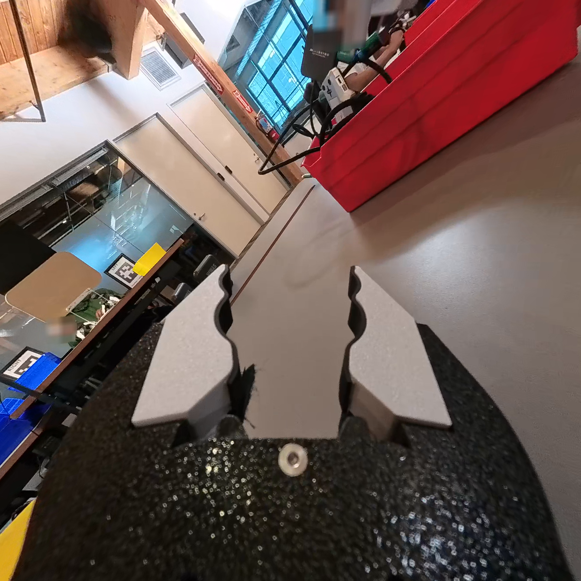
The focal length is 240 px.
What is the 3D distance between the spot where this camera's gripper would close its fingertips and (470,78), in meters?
0.297

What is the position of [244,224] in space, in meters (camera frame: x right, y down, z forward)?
(-0.876, -1.260, 4.625)

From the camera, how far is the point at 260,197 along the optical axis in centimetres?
491.2

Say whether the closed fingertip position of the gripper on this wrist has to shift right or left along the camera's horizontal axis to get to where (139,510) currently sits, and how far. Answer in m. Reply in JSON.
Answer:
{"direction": "left", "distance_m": 0.027}

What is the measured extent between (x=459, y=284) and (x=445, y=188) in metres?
0.138

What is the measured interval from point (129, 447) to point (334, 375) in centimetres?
15.8

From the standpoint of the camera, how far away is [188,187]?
404.9cm

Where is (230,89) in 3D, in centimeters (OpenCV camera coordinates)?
(-77.5, -257.7, 312.8)

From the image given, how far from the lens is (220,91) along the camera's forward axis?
10.391 feet

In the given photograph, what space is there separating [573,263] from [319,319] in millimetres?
180

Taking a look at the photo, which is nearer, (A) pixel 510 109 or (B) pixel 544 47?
(B) pixel 544 47

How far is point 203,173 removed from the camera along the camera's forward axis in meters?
4.245

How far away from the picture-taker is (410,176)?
1.064 feet

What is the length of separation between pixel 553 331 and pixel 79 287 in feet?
5.761

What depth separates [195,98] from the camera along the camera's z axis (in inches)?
168.71

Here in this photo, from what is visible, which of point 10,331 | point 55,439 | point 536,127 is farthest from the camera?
point 10,331

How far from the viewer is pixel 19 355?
1.855 meters

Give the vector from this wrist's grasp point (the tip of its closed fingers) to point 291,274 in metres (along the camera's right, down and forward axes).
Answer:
(0.001, -0.009, 0.234)

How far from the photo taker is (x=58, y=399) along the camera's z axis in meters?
1.226

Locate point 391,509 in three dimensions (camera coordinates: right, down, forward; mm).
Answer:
(18, 39, 43)

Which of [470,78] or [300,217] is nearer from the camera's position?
[470,78]

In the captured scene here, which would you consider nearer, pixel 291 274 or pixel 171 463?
pixel 171 463

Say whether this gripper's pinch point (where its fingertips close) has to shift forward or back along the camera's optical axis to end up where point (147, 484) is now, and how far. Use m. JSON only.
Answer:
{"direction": "back", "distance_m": 0.106}

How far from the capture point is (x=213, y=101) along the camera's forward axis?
4503 mm

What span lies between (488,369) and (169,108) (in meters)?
5.282

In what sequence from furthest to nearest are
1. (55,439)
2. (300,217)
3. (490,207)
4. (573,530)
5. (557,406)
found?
(55,439), (300,217), (490,207), (557,406), (573,530)

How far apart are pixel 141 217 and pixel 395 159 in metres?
4.125
